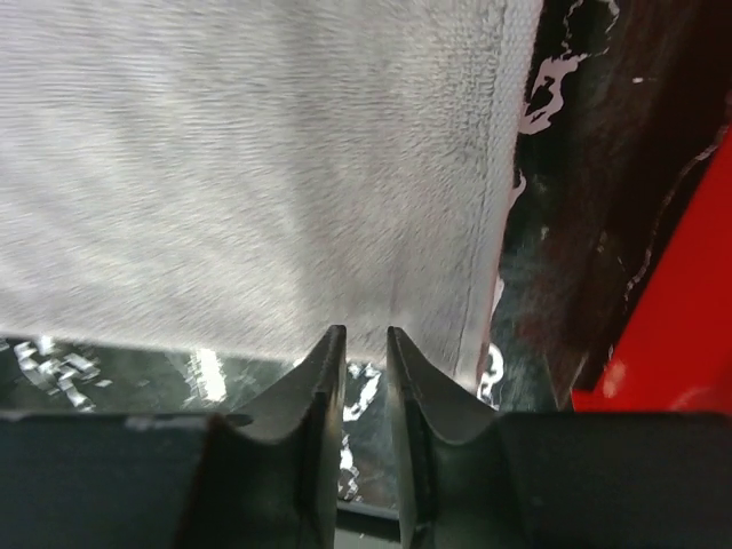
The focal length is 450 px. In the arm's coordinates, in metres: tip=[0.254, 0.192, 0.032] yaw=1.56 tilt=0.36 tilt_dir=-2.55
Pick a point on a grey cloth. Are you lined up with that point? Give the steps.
Grey cloth: pixel (243, 176)
Where the gripper would land: (377, 302)
Gap right in the image ≈ -0.044 m
Gap up in the image ≈ 0.046 m
Image right, in the arm's axes = (cos(yaw), sin(yaw)) = (cos(1.56), sin(1.56)) = (0.011, 1.000)
Image up, in the arm's axes = (-sin(yaw), cos(yaw)) = (-1.000, 0.011)
Move = gap right × image right + gap up × image up = -0.044 × (0.011, 1.000) + 0.046 × (-1.000, 0.011) = (-0.046, -0.043) m
Goal = tip + move = (0.254, 0.192) + (-0.046, -0.043) = (0.208, 0.149) m
Length of the move = √((-0.046)² + (-0.043)²) = 0.063 m
Lined up (within 0.02 m)? 0.063 ≥ 0.02, so no
